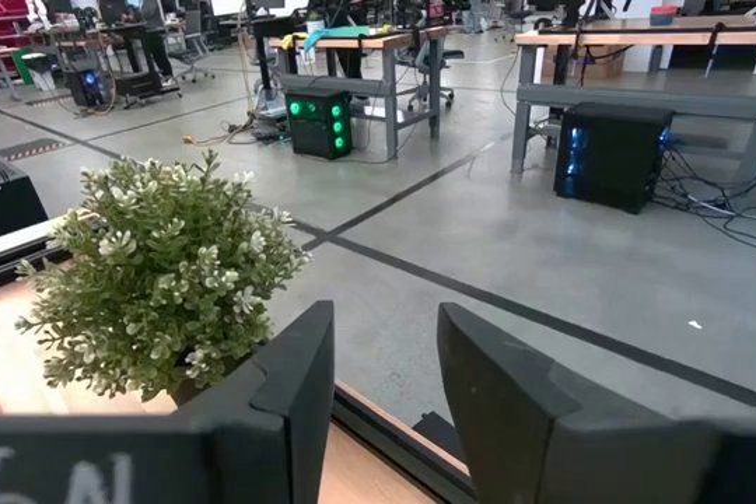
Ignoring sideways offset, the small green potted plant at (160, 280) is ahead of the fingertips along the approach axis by 150mm.
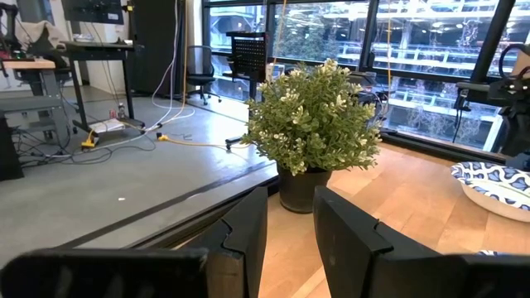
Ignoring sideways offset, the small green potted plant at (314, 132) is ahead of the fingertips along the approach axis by 220mm.
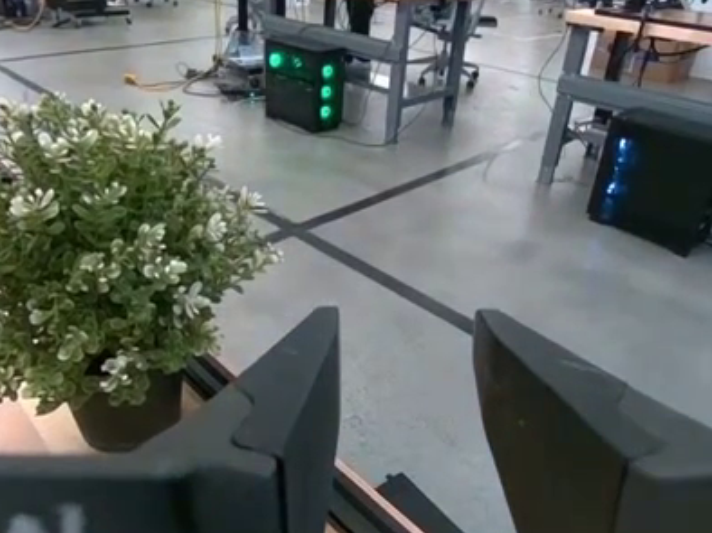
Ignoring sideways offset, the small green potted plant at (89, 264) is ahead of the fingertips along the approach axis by 150mm.
